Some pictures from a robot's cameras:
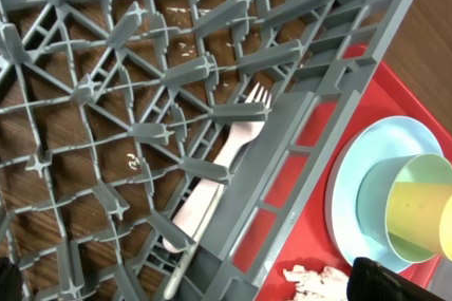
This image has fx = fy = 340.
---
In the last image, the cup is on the right.
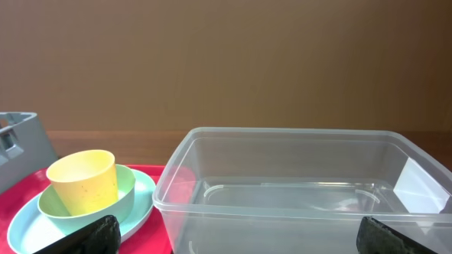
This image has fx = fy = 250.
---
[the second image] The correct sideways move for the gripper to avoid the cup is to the right.
